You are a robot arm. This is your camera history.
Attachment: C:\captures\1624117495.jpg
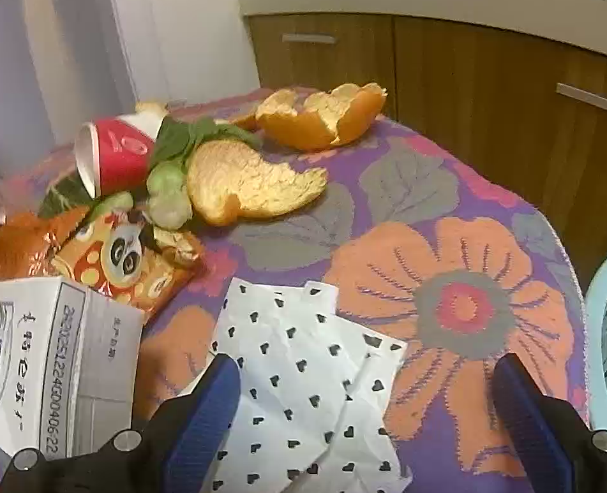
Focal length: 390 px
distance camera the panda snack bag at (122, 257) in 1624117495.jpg 0.179 m.
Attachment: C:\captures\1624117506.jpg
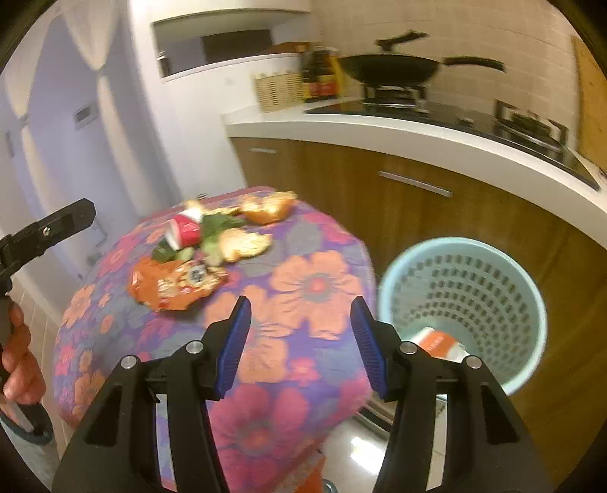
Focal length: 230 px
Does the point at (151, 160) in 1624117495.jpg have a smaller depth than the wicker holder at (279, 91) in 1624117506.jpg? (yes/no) Yes.
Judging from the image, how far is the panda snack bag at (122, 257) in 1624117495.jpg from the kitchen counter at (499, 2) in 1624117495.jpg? 0.364 m.
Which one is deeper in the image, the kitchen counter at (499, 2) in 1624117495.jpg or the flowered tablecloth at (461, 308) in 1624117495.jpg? The kitchen counter.
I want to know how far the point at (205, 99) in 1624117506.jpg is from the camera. 0.649 m.
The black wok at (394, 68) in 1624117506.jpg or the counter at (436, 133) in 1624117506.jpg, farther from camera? The black wok.
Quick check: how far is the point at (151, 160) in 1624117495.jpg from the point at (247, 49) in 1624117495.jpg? 0.624 m.
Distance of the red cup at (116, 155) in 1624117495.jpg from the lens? 0.225 m.
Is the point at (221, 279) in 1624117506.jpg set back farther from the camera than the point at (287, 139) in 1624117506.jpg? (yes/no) No.
